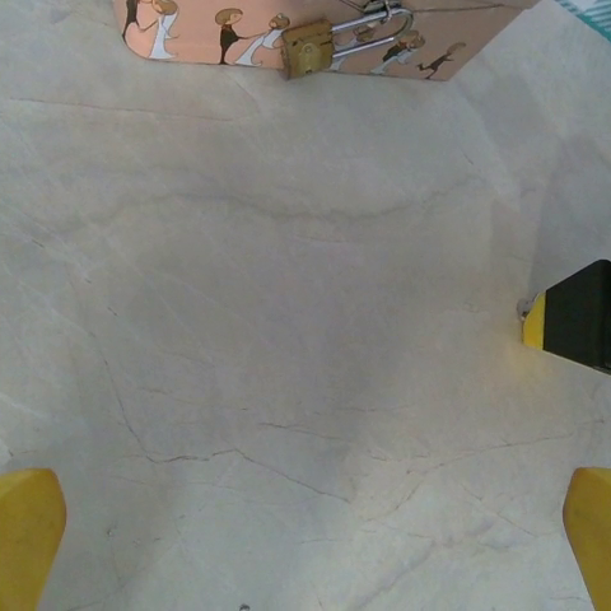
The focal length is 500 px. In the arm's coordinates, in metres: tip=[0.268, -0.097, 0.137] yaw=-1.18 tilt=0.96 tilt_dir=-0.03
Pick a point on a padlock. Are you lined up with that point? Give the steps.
Padlock: pixel (308, 49)
Going straight down, the gripper lands at: (153, 505)
Error right in the image ≈ 0.043 m
Error up in the image ≈ 0.218 m
Image right, in the arm's axes = (cos(yaw), sin(yaw)) = (cos(-1.18), sin(-1.18)) = (0.381, -0.925)
Image up, in the arm's axes = (-sin(yaw), cos(yaw)) = (0.925, 0.381)
Move = error right · image right + error up · image up = 0.043 · (0.381, -0.925) + 0.218 · (0.925, 0.381) = (0.218, 0.043) m
Target = tip + move = (0.268, -0.097) + (0.218, 0.043) = (0.486, -0.054) m
Distance to move = √(0.218² + 0.043²) = 0.222 m
Lined up (within 0.02 m)? 0.222 ≥ 0.02, so no
